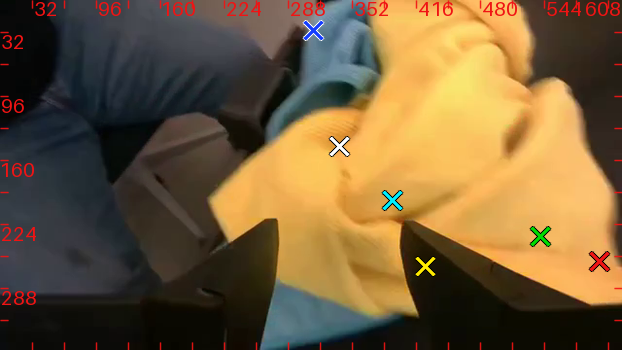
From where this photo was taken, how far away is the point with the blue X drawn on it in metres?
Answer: 0.207 metres
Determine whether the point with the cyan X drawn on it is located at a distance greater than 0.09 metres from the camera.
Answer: Yes
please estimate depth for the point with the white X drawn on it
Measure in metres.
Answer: 0.145 metres
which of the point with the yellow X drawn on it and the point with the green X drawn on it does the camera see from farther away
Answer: The point with the green X drawn on it
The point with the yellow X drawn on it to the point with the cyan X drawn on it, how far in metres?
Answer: 0.049 metres
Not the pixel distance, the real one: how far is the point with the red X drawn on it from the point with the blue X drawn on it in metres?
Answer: 0.199 metres
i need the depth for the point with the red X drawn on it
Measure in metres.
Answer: 0.146 metres
